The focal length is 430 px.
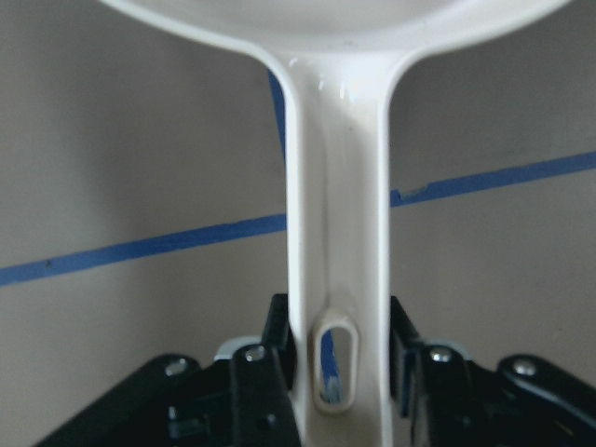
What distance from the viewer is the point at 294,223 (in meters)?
0.139

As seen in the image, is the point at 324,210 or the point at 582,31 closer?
the point at 324,210

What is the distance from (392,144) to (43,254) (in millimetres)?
190

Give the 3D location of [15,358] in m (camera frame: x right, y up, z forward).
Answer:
(-0.154, -0.073, 0.230)

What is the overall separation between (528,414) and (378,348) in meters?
0.047

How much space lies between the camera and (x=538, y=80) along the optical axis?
0.745ft

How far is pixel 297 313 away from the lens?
0.446 feet

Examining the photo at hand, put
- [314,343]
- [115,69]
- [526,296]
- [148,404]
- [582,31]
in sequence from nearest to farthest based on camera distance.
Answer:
1. [148,404]
2. [314,343]
3. [115,69]
4. [582,31]
5. [526,296]

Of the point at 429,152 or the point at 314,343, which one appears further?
the point at 429,152

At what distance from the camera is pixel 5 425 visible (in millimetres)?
239

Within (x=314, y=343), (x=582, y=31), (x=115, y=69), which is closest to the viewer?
(x=314, y=343)

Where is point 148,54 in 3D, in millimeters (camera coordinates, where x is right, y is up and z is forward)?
(-71, 78, 200)

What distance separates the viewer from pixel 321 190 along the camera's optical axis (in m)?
0.145

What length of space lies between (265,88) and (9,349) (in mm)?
192

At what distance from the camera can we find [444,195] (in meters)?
0.236

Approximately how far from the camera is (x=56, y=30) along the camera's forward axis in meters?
0.194

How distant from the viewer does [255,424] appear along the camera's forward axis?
0.084 m

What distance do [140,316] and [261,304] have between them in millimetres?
66

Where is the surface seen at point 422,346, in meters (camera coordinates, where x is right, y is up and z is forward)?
(0.031, -0.032, 0.113)

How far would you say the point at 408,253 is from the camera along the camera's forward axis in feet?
0.793

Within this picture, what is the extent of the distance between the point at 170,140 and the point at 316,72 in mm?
96

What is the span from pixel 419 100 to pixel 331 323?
136mm
